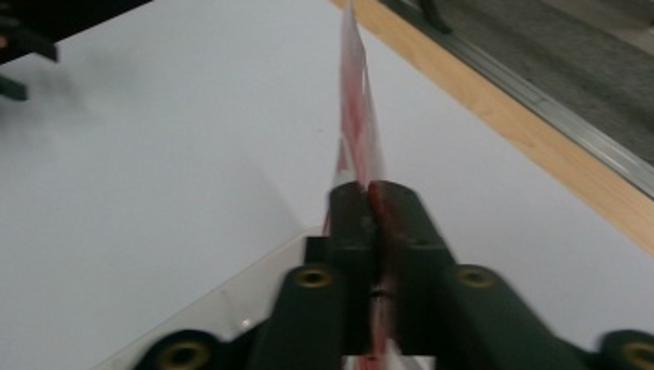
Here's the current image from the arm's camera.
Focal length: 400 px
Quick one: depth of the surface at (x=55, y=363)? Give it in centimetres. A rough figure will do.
30 cm
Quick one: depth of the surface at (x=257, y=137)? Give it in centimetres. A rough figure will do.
40 cm
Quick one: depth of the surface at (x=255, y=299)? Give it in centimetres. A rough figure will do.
31 cm
